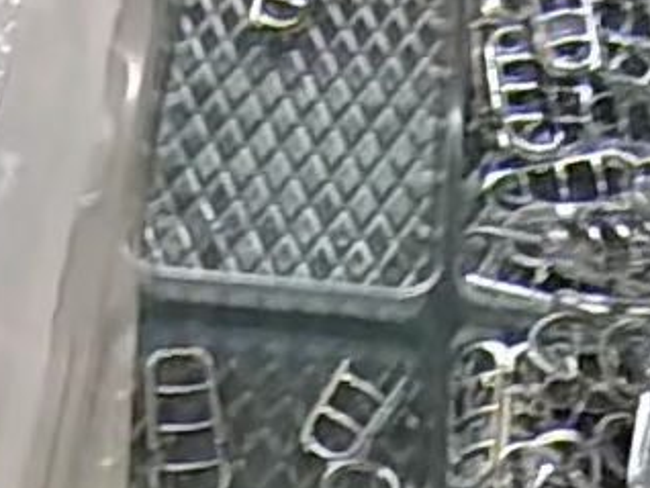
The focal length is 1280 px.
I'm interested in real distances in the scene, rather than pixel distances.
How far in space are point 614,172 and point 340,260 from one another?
97 millimetres

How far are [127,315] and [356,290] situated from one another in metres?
0.07

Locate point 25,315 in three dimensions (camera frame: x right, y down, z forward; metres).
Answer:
(-0.095, 0.023, 0.407)

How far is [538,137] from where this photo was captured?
0.43 m

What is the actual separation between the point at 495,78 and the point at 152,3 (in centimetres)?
12.3

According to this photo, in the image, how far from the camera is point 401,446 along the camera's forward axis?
1.273 feet

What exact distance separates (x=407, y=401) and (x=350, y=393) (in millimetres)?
18

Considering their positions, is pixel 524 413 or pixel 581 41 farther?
pixel 581 41

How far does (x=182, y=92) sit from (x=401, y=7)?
0.09 m

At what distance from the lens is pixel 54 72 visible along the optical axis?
0.44m

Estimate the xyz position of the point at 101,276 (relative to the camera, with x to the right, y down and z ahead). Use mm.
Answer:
(-69, 10, 394)

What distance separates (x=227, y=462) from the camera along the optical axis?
0.37m

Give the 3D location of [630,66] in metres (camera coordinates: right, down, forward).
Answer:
(0.107, -0.063, 0.449)

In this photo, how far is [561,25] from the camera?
45.3 centimetres

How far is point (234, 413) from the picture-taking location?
38.9 centimetres

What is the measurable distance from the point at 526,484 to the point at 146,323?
130 millimetres

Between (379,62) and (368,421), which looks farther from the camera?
(379,62)

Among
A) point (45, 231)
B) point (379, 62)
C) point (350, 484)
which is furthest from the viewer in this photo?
point (379, 62)

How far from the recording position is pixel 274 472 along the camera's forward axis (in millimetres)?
380

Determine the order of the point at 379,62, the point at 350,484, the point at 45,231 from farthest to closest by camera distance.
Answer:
1. the point at 379,62
2. the point at 45,231
3. the point at 350,484

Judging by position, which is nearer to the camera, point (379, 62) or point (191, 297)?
point (191, 297)

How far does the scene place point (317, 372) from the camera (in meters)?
0.40

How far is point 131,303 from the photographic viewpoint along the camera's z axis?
40.4 centimetres
